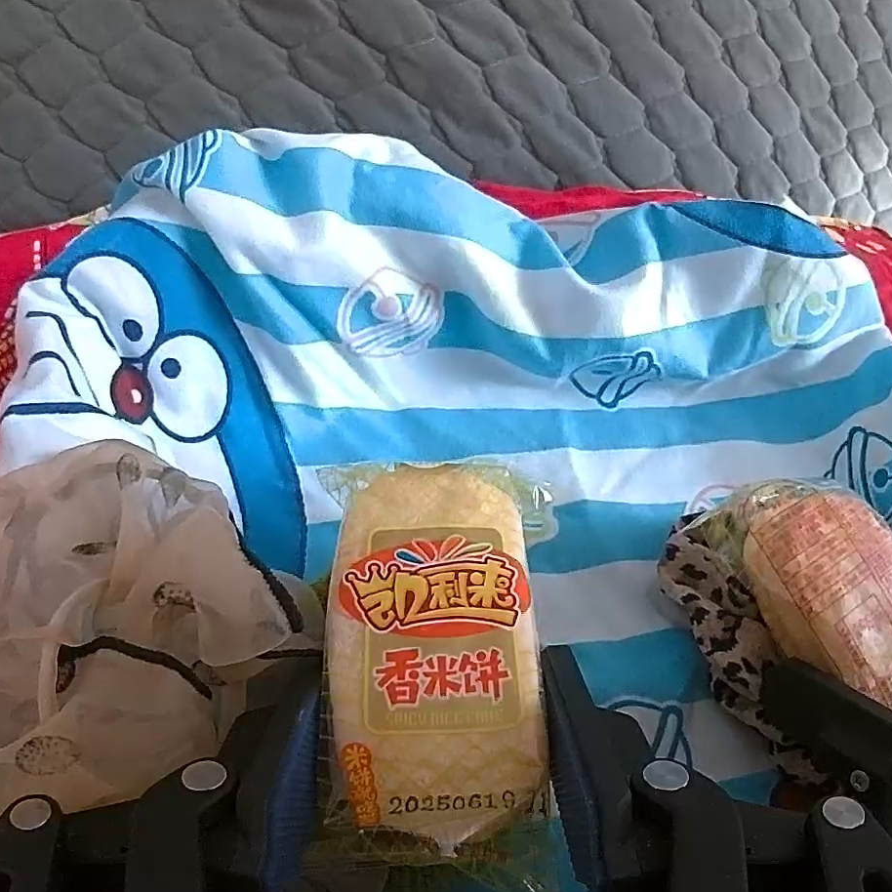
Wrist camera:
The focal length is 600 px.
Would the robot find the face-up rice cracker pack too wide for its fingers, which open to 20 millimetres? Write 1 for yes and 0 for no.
1
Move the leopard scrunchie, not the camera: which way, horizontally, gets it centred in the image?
left
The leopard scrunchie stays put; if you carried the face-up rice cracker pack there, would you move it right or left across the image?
right
